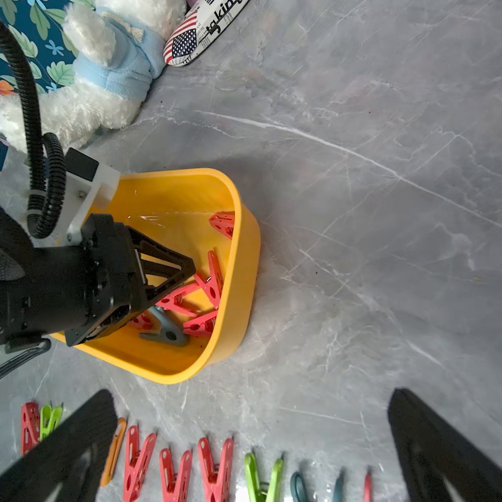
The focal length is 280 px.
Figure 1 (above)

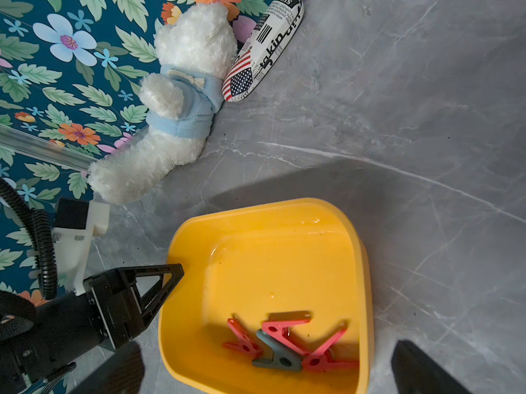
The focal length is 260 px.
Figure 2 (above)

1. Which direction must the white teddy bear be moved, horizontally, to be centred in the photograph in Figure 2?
Right.
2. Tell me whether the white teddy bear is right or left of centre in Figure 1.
Left.
